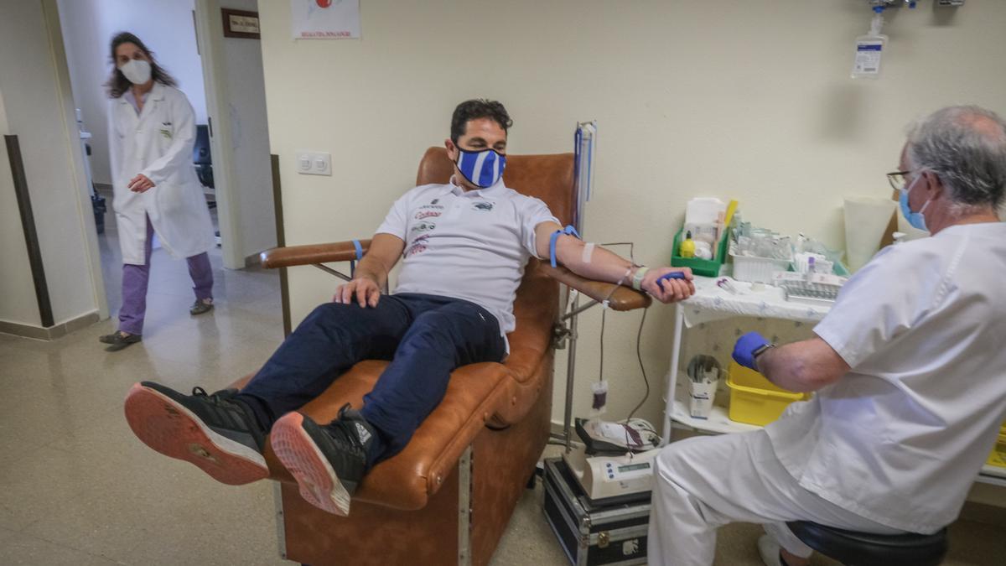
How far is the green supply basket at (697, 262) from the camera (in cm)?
181.3
